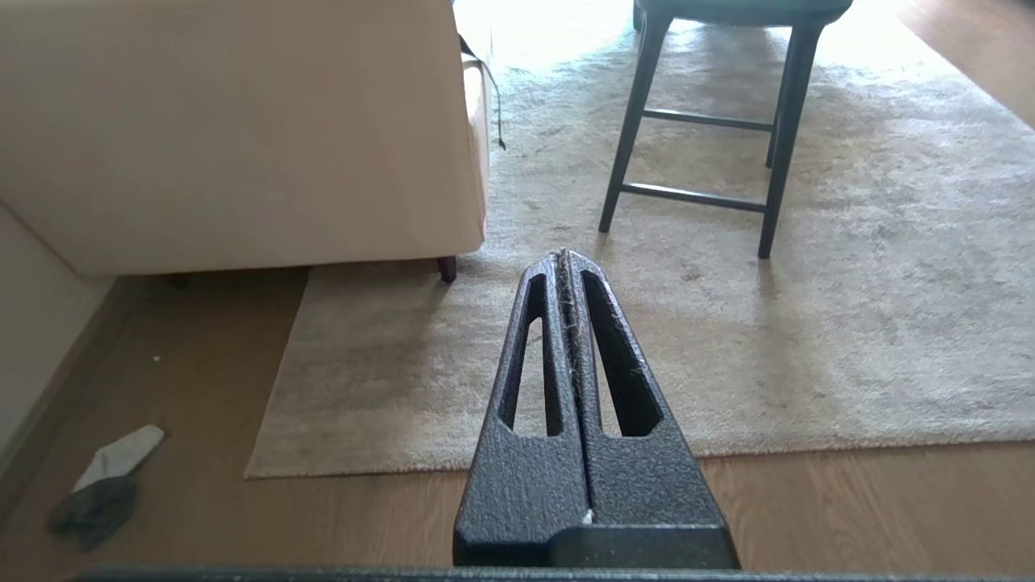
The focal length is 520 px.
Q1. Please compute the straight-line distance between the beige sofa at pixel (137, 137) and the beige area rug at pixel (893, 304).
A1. 143.7 cm

